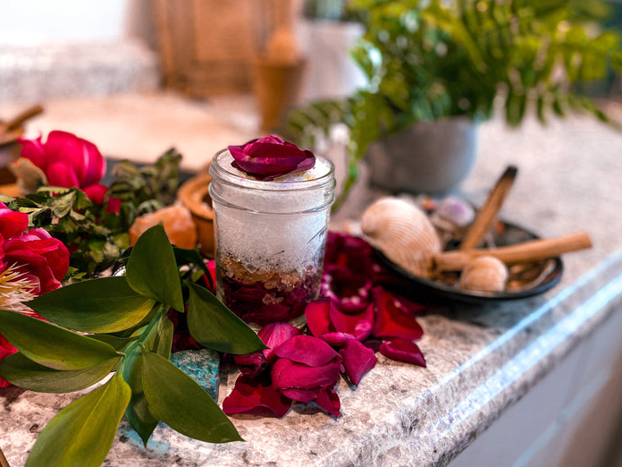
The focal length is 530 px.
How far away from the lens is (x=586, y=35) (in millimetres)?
687

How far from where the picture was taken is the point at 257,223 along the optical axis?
1.24 ft

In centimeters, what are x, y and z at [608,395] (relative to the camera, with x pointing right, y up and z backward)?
(51, -28, -90)

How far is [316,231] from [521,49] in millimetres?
420

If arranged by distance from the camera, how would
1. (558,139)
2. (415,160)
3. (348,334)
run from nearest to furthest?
(348,334)
(415,160)
(558,139)

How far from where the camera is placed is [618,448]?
3.75 ft

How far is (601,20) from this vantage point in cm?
157

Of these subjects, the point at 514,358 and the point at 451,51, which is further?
the point at 451,51

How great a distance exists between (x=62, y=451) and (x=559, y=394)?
0.56 meters

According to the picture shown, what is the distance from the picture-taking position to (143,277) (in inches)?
13.7

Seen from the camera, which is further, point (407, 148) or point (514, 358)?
point (407, 148)

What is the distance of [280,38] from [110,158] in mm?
585

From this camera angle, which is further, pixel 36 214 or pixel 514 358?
pixel 514 358

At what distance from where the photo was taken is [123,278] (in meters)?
0.36

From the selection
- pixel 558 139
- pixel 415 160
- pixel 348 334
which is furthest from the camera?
pixel 558 139

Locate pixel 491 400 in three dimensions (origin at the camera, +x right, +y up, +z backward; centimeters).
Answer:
(15, -14, -43)

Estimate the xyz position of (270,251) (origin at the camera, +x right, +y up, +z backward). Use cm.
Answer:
(-3, -1, -39)

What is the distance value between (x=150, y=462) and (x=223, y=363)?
3.9 inches

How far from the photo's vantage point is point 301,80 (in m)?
1.05

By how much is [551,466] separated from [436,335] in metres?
0.43

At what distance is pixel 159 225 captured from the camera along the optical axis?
1.11 feet

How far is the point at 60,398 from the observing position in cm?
37

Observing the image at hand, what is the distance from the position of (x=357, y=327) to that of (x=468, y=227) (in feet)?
0.69
